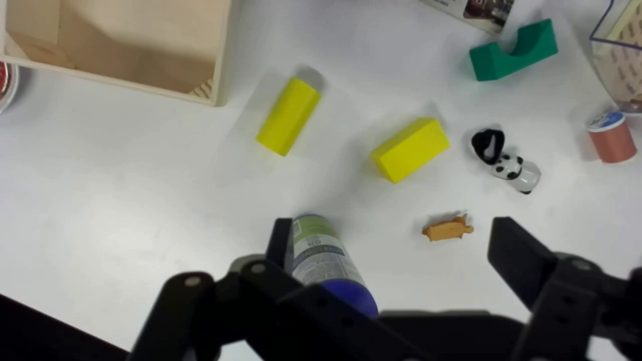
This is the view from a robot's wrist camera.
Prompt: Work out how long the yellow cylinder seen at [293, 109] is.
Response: Around 5.8 centimeters.

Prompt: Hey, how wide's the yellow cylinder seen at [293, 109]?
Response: Around 2.8 centimeters.

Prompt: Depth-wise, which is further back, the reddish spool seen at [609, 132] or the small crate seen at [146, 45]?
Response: The reddish spool.

